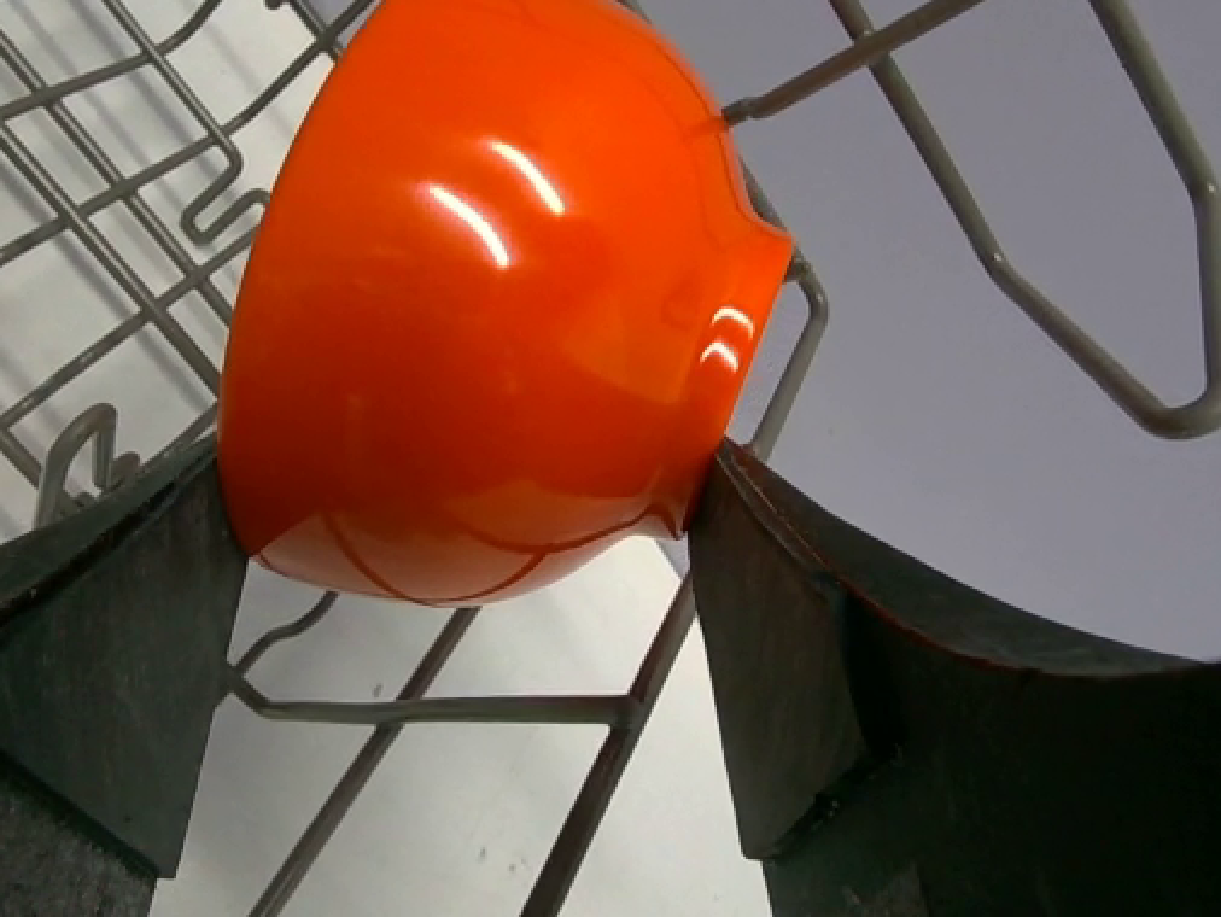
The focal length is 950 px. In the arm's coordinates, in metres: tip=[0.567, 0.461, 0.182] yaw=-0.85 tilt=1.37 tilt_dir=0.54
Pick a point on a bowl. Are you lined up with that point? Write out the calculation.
Bowl: pixel (512, 283)
Going straight down, the gripper lands at: (467, 450)
Offset right in the picture ≈ -0.026 m (measured parallel to the ground, though from here the point appears right of the landing spot)
Offset up in the picture ≈ 0.004 m
Picture right, in the arm's axes = (cos(yaw), sin(yaw)) = (cos(-0.85), sin(-0.85)) = (0.660, -0.751)
Picture up, in the arm's axes = (-sin(yaw), cos(yaw)) = (0.751, 0.660)
Move = offset right × picture right + offset up × picture up = -0.026 × (0.660, -0.751) + 0.004 × (0.751, 0.660) = (-0.014, 0.022) m
Target = tip + move = (0.567, 0.461) + (-0.014, 0.022) = (0.553, 0.483) m
Distance to move = √((-0.014)² + 0.022²) = 0.026 m
Lined up (within 0.02 m)? 0.026 ≥ 0.02, so no
